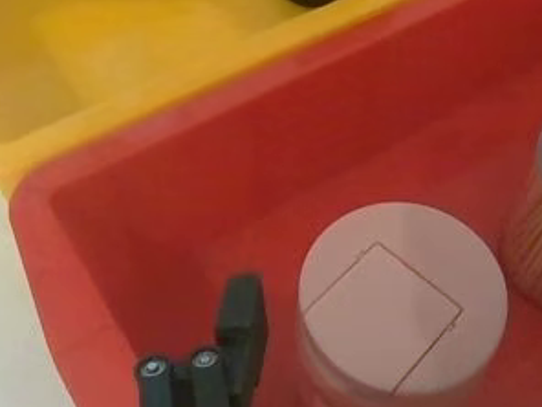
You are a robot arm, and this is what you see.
Of the two, the red bin at <72, 242> and point <55, 43>, the one nearest the camera is the red bin at <72, 242>.
Between point <187, 87> and point <416, 323>, the nearer to the camera turns out to be point <416, 323>.
The camera is separated from point <24, 296> by 10.5 in.
Going straight from point <24, 296> to the red bin at <72, 242> covers 3.2 in.
The distance from the camera to point <174, 162> comes out to 8.8 in.
